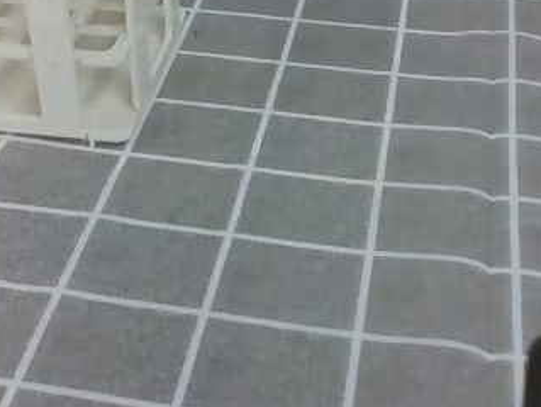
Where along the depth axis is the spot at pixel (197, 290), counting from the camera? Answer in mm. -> About 330mm.
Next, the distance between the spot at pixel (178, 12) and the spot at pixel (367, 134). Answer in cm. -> I'd say 10.8cm.
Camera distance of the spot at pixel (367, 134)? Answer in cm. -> Estimated at 40.1cm.
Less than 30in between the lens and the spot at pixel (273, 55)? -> Yes
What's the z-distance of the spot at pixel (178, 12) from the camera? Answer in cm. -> Around 45.0cm.
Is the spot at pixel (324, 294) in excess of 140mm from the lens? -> Yes
